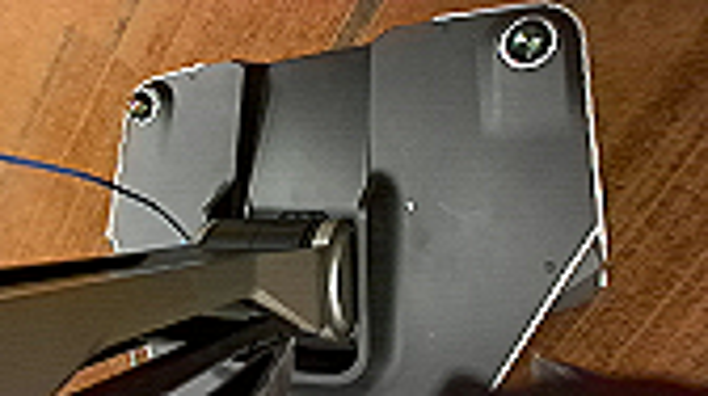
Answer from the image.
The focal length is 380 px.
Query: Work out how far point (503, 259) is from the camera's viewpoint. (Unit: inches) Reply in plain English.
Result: The distance between the camera and point (503, 259) comes out to 14.7 inches.
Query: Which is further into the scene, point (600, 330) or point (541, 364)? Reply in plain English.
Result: Between point (600, 330) and point (541, 364), the greater distance from the camera belongs to point (600, 330).
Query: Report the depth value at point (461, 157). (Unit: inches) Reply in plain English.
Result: Measured from the camera, point (461, 157) is 15.8 inches away.
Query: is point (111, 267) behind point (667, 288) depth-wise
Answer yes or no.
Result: no
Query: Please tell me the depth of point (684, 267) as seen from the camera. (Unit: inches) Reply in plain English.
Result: The z-distance from the camera to point (684, 267) is 21.8 inches.
